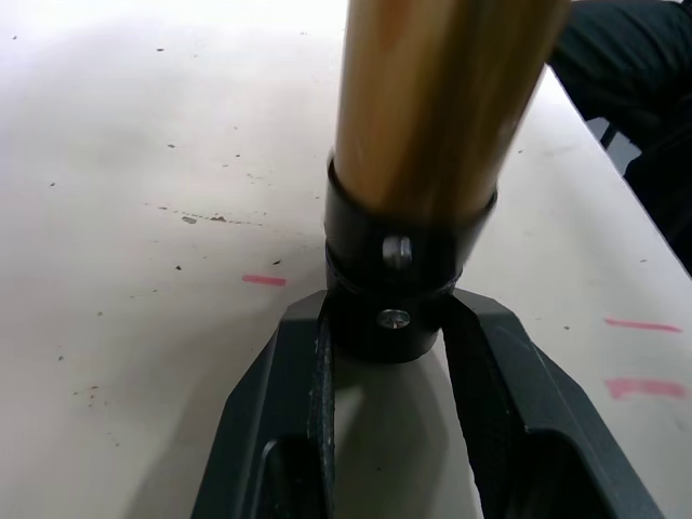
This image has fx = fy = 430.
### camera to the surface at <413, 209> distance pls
6.5cm

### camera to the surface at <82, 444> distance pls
8.0cm

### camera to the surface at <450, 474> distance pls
8.5cm

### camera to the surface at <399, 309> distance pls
8.1cm

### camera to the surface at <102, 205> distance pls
12.6cm

